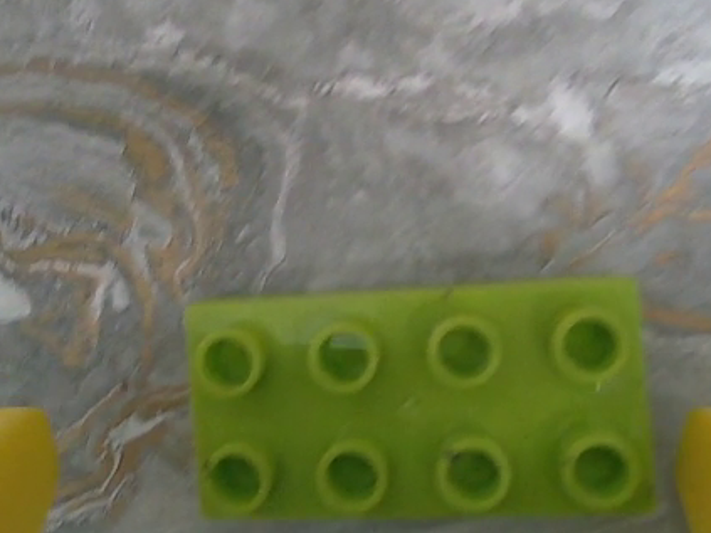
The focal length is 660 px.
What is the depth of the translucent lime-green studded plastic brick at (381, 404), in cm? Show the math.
Real size ≈ 6.3 cm
Opposite edges: (195, 412), (644, 394)
Apparent size = sqrt((644 - 195)^2 + (412 - 394)^2) = 449 px
Distance from the camera = focal length * real size / apparent size = 660 * 6.3 / 449 = 9.3 cm
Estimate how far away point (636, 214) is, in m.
0.097
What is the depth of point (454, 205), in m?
0.100
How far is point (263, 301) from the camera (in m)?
0.097
